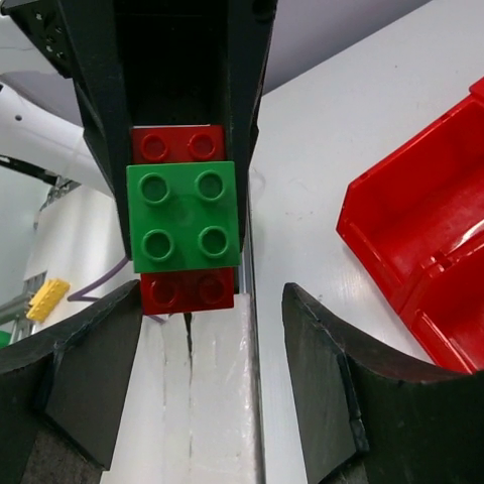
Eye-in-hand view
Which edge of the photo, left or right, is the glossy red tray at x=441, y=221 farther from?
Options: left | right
left
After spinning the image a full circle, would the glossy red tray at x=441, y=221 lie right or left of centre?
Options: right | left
right
